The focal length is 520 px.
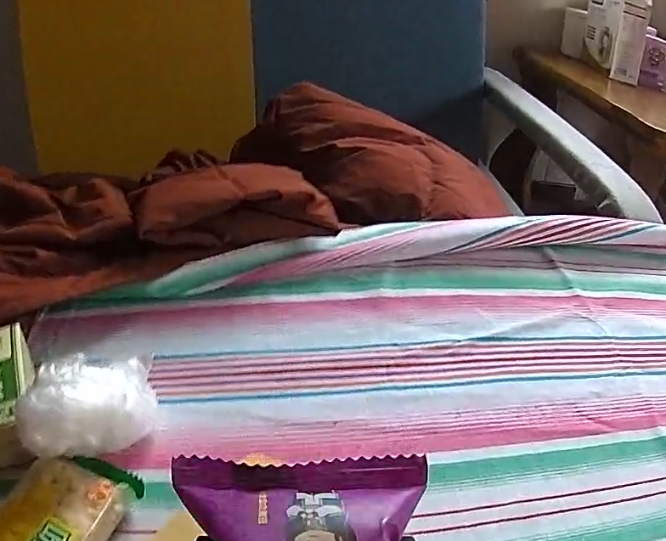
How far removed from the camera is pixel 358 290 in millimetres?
321

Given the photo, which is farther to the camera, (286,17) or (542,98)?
(542,98)

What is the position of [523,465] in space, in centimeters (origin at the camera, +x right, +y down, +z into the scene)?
(9.2, 8.7, 22.2)

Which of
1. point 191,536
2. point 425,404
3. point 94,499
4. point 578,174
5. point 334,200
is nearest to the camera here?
point 191,536

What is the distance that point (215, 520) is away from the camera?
9.7cm

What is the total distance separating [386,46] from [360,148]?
36.3 centimetres

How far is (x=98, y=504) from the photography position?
0.580ft

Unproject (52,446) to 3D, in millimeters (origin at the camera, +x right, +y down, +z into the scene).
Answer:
(-111, 64, 175)

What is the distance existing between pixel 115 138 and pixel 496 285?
693 mm

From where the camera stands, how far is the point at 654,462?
0.224 metres

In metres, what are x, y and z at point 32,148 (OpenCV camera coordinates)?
(-0.500, -0.242, 0.782)

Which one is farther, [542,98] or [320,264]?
[542,98]

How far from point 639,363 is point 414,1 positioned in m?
0.694

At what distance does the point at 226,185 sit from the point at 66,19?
636 mm

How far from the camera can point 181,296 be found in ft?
1.021

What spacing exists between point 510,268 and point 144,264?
0.240m

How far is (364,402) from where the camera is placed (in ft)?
0.819

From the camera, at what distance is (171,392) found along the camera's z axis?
0.250 m

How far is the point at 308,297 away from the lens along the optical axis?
1.031 ft

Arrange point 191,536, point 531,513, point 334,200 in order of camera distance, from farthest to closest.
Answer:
point 334,200 > point 531,513 > point 191,536

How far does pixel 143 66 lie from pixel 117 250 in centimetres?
57.4

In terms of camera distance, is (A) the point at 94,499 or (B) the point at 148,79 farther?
(B) the point at 148,79

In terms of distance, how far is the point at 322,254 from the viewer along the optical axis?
1.097 feet
